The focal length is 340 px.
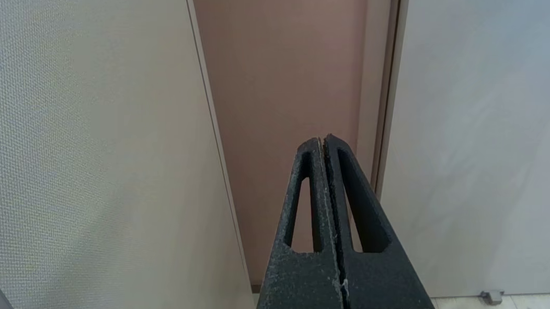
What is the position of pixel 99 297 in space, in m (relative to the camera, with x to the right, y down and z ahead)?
(-0.142, 0.116, 0.276)

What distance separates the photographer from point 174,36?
470 mm

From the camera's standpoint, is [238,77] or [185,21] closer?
[185,21]

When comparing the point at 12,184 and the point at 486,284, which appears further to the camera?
the point at 486,284

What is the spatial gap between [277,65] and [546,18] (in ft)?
1.704

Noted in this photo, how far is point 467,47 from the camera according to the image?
0.649 m

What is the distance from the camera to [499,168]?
30.11 inches

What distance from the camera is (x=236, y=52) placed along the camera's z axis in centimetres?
70.3

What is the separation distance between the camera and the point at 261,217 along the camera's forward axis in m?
0.881

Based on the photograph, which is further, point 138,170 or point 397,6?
point 397,6

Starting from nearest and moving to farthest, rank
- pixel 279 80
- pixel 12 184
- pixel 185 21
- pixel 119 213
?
pixel 12 184, pixel 119 213, pixel 185 21, pixel 279 80

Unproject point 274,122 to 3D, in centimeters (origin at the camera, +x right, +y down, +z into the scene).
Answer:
(0.0, -7.3, 77.3)

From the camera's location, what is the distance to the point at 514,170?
765 mm

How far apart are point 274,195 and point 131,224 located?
1.767 feet

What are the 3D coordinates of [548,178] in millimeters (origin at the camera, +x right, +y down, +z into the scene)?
(653, 58, 769)

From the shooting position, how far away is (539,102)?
0.686 meters

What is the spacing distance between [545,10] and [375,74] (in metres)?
0.325

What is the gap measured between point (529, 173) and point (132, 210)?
85.7cm

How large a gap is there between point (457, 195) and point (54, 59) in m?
0.843

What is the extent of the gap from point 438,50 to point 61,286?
69.7cm

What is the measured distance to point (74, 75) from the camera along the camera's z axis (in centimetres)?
26.8

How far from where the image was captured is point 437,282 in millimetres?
947

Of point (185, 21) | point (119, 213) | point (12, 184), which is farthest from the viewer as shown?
point (185, 21)
